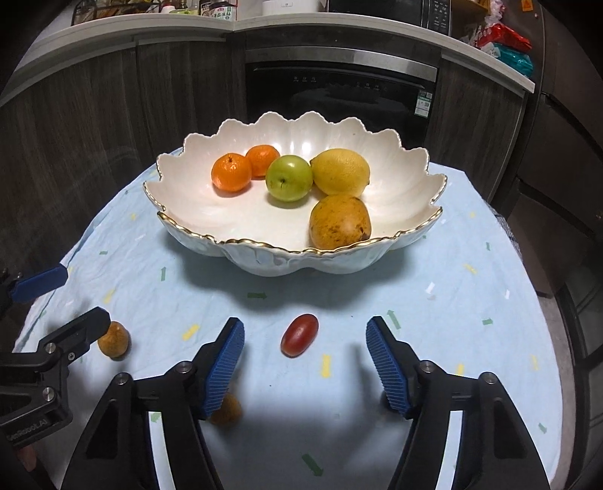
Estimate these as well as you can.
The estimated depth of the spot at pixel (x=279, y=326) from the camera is 0.152 metres.
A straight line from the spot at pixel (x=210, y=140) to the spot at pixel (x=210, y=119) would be 0.430 metres long.
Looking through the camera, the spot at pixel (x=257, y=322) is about 0.153 metres away.
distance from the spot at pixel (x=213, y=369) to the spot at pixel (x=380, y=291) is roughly 0.137 metres
